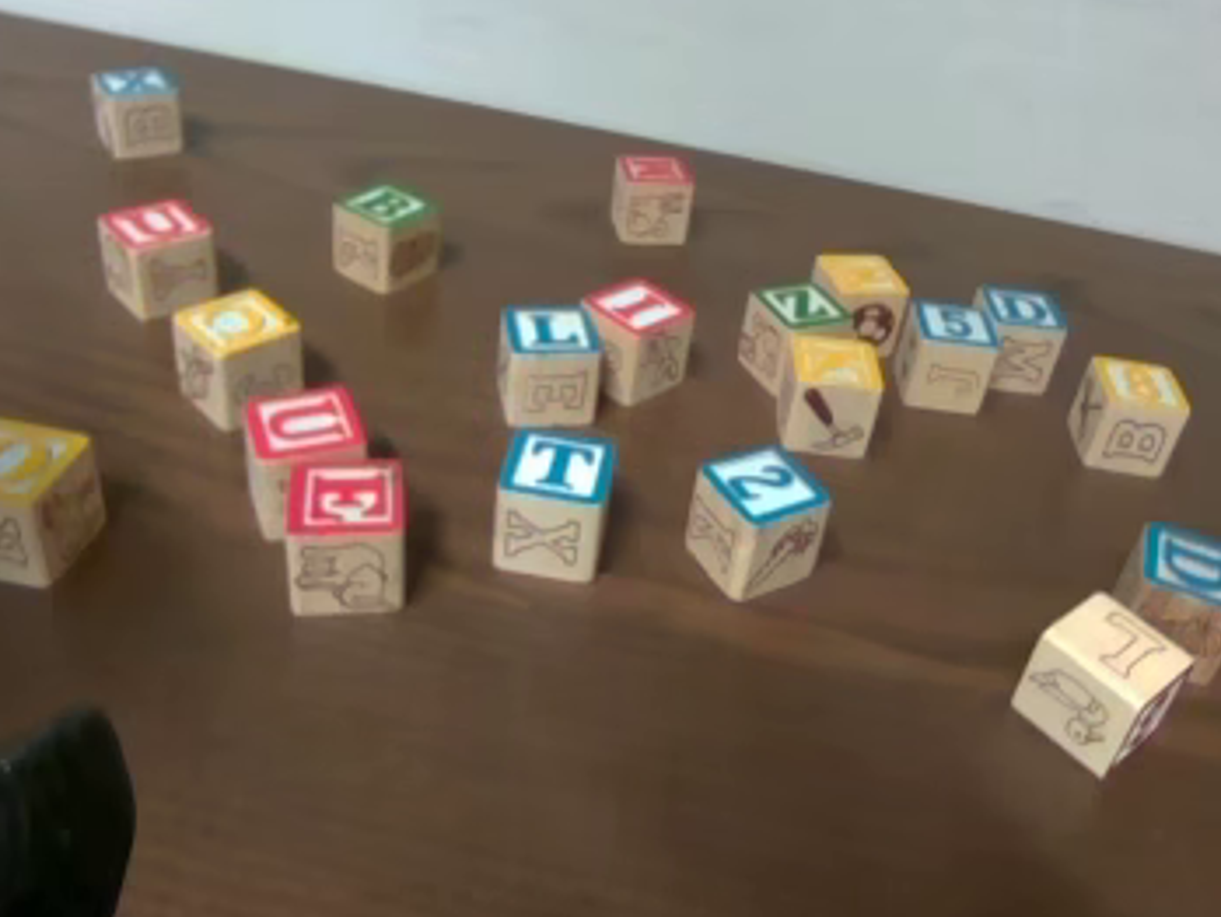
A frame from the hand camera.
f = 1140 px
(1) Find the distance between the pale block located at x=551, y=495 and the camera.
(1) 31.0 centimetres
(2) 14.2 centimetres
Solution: 1
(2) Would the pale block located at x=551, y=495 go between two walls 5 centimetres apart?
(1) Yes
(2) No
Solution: 1
